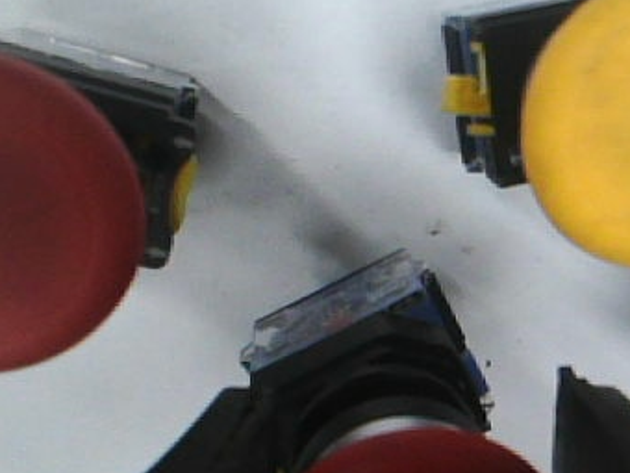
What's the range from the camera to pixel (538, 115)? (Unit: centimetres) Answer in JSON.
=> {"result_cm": 10.9}
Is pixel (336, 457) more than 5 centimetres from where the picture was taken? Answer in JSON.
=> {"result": true}
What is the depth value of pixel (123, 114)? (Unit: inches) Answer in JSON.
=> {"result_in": 5.5}
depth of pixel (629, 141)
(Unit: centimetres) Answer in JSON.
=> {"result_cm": 10.7}
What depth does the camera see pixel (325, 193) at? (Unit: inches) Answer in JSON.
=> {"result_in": 7.3}
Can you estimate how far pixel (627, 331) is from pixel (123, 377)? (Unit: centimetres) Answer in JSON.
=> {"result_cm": 10.8}
